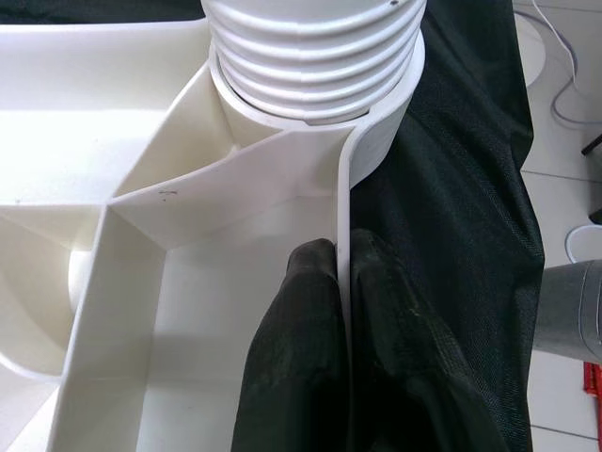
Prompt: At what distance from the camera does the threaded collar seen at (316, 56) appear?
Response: 78 mm.

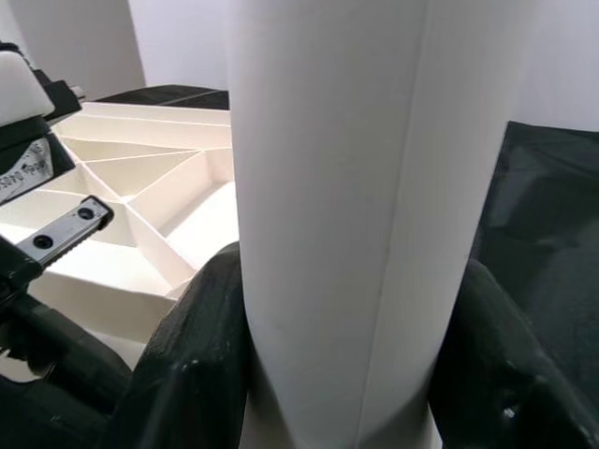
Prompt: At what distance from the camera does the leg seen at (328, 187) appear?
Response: 51 mm.

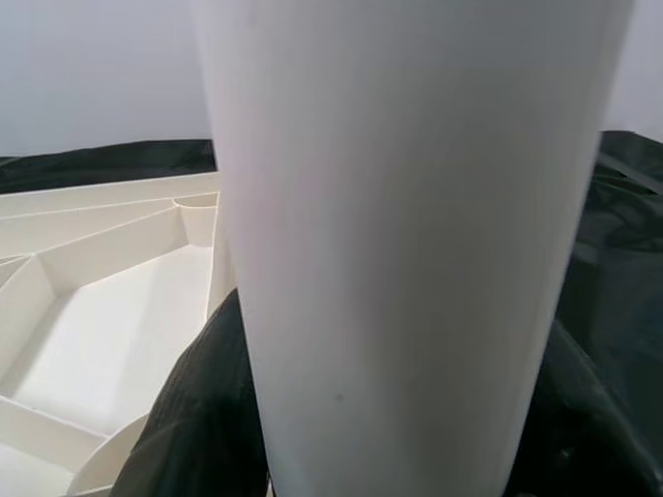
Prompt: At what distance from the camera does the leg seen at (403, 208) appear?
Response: 53 mm.

